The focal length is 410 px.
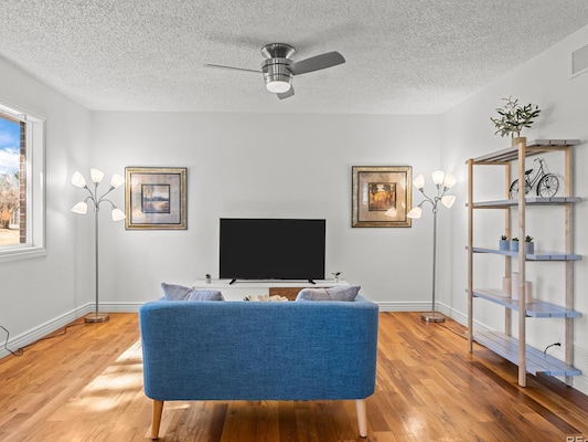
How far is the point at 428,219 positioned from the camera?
535cm

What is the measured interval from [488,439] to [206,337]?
164cm

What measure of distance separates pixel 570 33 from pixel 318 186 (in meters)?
2.99

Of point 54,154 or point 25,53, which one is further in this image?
point 54,154

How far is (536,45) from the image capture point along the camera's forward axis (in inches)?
126

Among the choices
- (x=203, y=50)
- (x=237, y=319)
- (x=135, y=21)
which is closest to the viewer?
(x=237, y=319)

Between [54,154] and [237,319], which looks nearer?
[237,319]

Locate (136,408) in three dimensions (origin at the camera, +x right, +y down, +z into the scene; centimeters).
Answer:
(-101, 119, 260)

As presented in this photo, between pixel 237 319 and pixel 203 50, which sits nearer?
pixel 237 319

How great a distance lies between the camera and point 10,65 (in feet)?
11.6

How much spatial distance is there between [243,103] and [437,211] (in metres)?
2.80

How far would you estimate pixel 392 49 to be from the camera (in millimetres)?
3254

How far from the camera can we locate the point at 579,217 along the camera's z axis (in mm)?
2940

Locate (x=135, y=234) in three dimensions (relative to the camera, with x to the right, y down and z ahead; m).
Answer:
(-2.02, 0.17, 5.15)

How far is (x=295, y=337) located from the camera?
2.21 meters

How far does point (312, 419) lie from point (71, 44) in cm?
322

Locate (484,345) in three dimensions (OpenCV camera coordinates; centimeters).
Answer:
(160, 104, 348)

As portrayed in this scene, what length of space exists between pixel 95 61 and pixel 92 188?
209cm

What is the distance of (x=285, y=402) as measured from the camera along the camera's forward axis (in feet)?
8.97

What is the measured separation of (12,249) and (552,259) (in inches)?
176

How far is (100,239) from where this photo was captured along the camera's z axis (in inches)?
202

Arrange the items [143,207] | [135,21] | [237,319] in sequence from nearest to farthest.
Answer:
[237,319]
[135,21]
[143,207]

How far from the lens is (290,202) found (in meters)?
5.26
